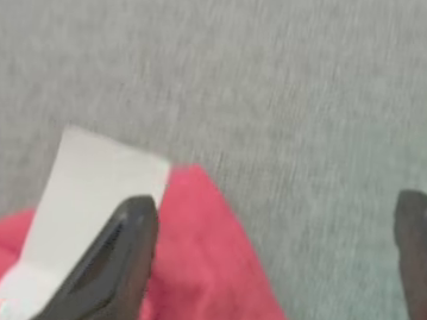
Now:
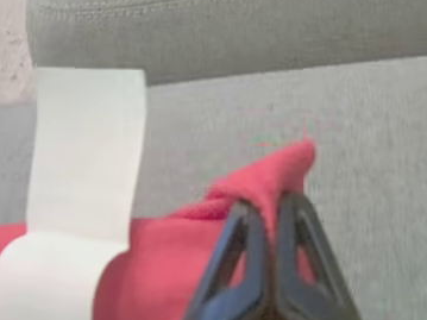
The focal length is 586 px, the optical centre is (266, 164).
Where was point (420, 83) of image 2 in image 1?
out of view
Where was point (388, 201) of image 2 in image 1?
out of view
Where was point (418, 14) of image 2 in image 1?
out of view
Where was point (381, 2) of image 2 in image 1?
out of view
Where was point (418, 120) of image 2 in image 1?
out of view
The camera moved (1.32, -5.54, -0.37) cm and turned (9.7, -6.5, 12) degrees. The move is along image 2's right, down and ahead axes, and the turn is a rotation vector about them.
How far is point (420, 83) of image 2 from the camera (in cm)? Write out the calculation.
In image 1: out of view, so can't triangulate
Depth: about 25.9 cm
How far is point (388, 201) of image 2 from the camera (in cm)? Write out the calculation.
In image 1: out of view, so can't triangulate
Depth: about 21.2 cm
